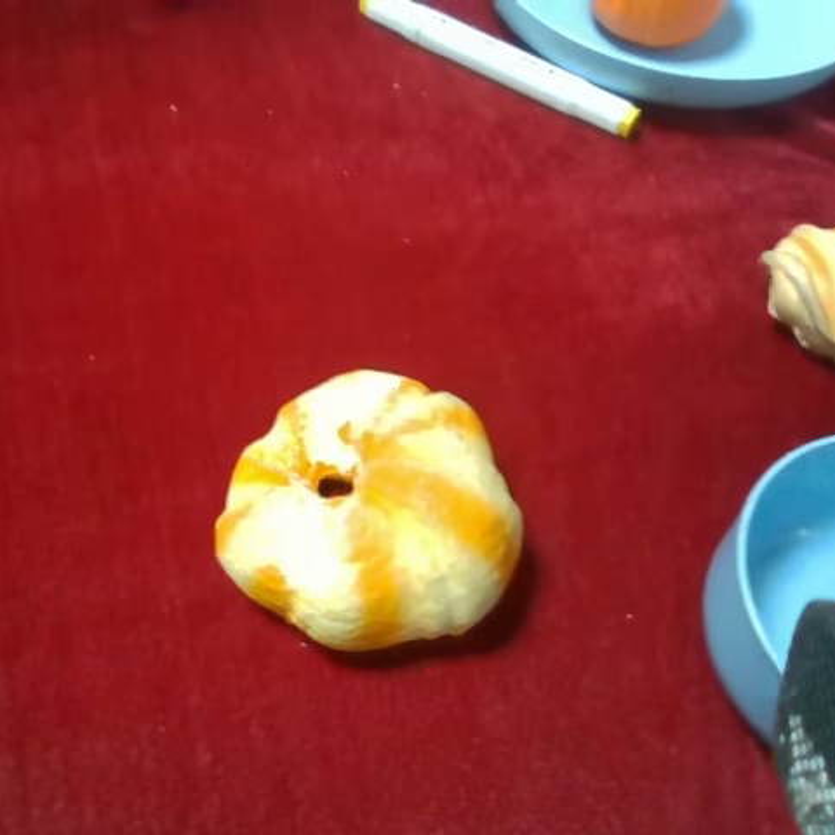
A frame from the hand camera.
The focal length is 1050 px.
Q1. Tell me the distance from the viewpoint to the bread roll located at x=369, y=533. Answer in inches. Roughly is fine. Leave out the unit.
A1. 14

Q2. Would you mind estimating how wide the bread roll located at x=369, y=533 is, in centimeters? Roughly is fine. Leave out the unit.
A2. 11

